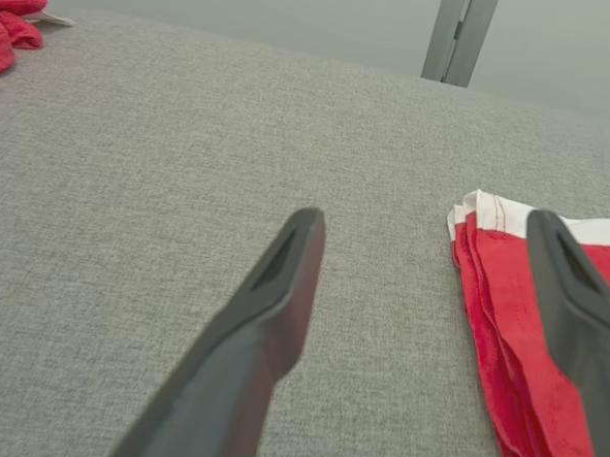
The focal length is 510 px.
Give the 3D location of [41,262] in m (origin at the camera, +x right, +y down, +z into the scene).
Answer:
(-0.102, 0.013, 0.223)

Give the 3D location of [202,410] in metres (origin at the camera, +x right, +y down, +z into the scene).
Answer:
(-0.012, 0.023, 0.069)

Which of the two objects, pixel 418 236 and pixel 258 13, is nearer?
pixel 418 236

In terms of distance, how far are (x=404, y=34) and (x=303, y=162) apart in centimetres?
48.4

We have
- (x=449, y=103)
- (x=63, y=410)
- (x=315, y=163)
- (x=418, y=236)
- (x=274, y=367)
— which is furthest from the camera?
(x=449, y=103)

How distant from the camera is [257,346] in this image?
7.7cm

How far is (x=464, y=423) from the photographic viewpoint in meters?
0.19

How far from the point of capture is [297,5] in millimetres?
679

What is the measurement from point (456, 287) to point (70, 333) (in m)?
0.16

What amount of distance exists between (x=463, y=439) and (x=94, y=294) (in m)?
0.15

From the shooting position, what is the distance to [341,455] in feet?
0.58

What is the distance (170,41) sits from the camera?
1.323 ft

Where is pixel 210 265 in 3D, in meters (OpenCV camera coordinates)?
(-0.039, 0.015, 0.229)

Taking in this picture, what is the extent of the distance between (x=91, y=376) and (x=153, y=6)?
2.073ft

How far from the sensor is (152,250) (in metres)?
0.23

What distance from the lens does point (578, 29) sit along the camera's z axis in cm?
65.1

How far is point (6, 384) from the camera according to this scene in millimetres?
187

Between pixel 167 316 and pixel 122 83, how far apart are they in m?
0.19

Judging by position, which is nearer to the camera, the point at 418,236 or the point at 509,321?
the point at 509,321

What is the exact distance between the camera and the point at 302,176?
280 millimetres

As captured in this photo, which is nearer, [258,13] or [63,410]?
[63,410]

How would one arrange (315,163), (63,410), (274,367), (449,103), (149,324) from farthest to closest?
(449,103) → (315,163) → (149,324) → (63,410) → (274,367)

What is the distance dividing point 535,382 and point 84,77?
0.31m
